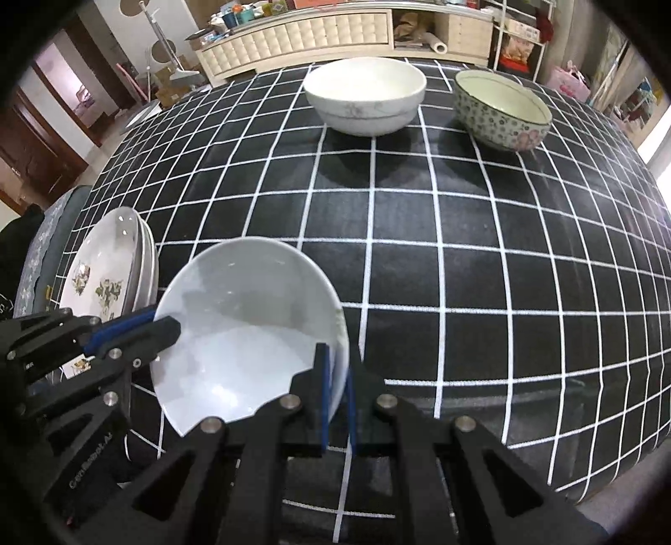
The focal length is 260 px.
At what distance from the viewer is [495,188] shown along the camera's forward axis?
7.12 inches

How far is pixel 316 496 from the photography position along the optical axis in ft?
0.407

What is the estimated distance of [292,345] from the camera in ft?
0.477

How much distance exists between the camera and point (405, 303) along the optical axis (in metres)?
0.162

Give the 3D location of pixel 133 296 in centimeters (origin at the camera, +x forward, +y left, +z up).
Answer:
(14.0, 14.4, -0.9)

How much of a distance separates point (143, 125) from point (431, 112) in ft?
1.934

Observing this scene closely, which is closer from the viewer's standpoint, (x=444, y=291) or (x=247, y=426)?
(x=247, y=426)

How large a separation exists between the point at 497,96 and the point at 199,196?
0.346m

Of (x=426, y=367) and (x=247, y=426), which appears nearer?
(x=247, y=426)

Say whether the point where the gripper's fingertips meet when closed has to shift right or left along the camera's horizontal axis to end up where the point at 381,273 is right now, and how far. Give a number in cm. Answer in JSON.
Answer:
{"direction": "right", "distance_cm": 2.9}

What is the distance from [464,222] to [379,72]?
0.615 ft

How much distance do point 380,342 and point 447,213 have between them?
110mm

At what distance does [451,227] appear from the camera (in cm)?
17.5

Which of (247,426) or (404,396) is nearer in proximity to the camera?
(247,426)

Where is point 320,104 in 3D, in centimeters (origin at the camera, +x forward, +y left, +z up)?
(17.7, 1.3, 15.1)

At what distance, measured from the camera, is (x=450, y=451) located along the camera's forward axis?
0.061 metres

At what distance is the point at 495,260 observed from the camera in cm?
16.1

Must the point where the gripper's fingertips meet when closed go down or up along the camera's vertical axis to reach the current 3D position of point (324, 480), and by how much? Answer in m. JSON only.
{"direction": "down", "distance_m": 0.088}

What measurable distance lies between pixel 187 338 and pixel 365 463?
133 millimetres

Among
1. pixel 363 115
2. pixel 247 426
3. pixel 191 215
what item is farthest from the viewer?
pixel 191 215

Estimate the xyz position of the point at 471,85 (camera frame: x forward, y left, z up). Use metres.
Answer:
(0.181, -0.142, 0.210)

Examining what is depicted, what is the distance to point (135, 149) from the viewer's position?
12.97 inches

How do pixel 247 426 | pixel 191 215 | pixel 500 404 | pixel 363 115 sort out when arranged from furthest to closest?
pixel 191 215, pixel 363 115, pixel 500 404, pixel 247 426

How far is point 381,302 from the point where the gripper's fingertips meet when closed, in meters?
0.052

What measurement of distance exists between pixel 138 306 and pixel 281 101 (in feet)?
0.982

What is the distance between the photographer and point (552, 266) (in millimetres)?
151

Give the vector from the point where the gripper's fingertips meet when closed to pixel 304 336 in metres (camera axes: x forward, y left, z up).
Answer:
(0.014, 0.019, 0.007)
